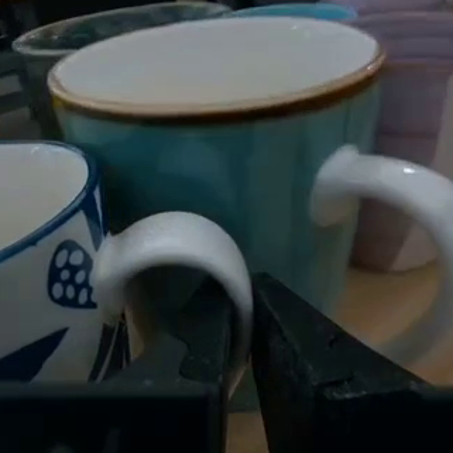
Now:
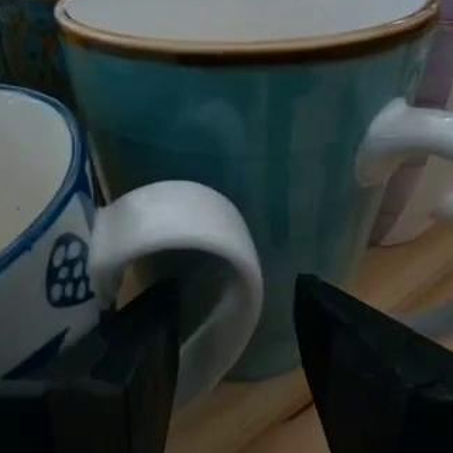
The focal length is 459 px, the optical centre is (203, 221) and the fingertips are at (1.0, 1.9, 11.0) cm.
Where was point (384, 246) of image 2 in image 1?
[395, 272]
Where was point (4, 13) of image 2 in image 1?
[35, 67]
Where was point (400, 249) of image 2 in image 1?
[412, 274]
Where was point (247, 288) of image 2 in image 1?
[234, 304]
